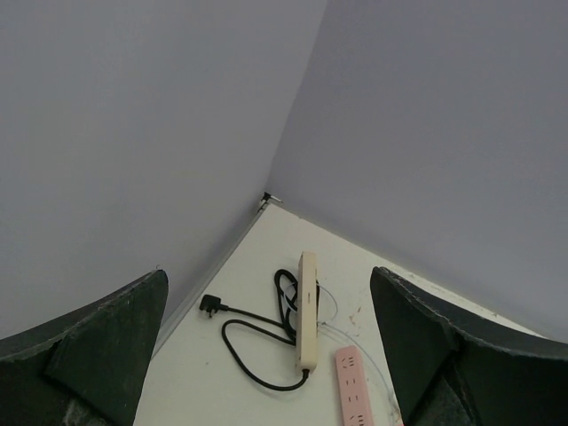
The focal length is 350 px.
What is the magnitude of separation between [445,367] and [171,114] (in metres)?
0.371

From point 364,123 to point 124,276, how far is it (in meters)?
0.582

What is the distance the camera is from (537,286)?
2.766 feet

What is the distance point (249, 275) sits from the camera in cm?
74.9

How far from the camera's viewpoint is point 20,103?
21.9 centimetres

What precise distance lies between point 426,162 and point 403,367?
2.425ft

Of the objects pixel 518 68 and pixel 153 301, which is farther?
pixel 518 68

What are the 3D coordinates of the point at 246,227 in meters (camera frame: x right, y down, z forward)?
(-0.112, 0.030, 0.897)

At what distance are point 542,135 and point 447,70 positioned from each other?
22.4cm

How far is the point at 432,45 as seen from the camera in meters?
0.652

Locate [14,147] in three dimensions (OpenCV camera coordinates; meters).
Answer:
(-0.184, -0.046, 0.228)

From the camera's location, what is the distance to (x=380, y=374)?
661 millimetres

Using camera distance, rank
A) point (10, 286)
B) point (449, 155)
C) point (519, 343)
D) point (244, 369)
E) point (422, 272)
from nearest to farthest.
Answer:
1. point (519, 343)
2. point (10, 286)
3. point (244, 369)
4. point (449, 155)
5. point (422, 272)

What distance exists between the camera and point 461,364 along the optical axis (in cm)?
7.5

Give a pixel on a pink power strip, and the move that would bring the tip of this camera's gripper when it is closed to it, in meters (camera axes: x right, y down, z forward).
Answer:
(354, 394), offset (0.117, 0.275, 0.428)

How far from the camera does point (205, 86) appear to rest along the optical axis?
417mm

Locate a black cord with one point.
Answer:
(236, 356)

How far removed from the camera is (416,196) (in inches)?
32.67

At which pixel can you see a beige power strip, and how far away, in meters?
[308,311], 0.644 meters

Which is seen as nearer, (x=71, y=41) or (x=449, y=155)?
(x=71, y=41)
